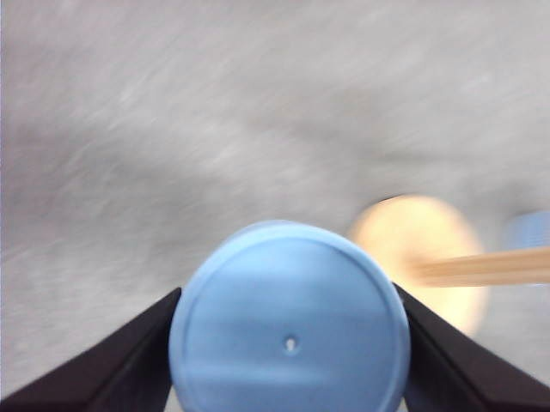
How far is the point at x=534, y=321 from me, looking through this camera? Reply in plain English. Roughly 42.6cm from the viewpoint.
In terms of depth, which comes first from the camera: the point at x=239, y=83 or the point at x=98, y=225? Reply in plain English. That's the point at x=98, y=225.
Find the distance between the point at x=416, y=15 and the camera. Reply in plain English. Depth: 45.5cm.
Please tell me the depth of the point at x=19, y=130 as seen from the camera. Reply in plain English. Depth: 26.7cm.
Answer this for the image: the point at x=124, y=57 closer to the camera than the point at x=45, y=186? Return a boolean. False
